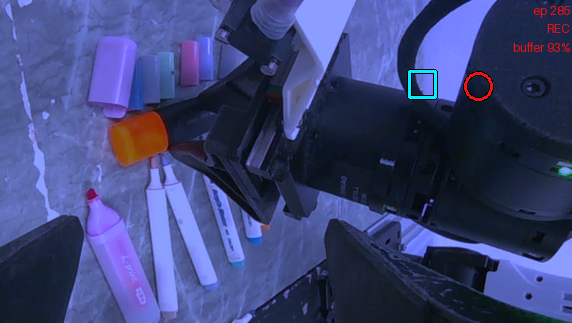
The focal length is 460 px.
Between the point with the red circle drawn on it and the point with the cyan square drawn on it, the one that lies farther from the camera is the point with the cyan square drawn on it.
